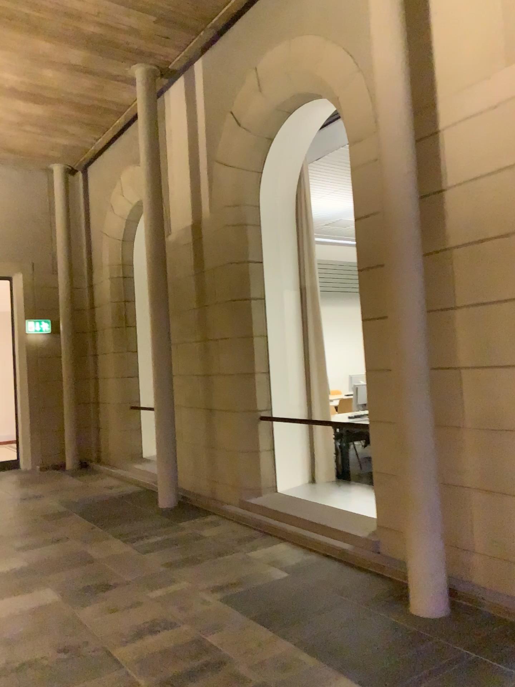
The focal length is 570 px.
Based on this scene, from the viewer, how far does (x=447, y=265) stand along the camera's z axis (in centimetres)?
370

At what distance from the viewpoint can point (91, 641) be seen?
311cm

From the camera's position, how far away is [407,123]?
3.31 metres

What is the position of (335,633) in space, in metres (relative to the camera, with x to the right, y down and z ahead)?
(0.42, 1.58, 3.03)

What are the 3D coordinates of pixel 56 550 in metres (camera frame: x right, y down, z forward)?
(-1.63, 1.75, 4.66)

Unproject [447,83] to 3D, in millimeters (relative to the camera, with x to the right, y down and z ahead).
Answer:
(1235, -1629, 3682)

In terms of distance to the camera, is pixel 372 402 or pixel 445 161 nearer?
pixel 445 161

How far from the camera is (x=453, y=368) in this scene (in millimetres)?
3693

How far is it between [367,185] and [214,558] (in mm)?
3021

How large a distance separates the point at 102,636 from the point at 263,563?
1318 millimetres

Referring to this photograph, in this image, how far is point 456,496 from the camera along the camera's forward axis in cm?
372

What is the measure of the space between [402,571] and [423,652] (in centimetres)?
80

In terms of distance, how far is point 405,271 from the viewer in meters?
3.26

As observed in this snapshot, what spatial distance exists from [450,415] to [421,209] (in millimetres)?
1385

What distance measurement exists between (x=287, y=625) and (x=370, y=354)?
194 cm

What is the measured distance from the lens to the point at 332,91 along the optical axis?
4707 millimetres

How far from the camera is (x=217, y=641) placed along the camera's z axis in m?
3.02

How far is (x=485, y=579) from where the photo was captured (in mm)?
3553

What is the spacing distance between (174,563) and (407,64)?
146 inches
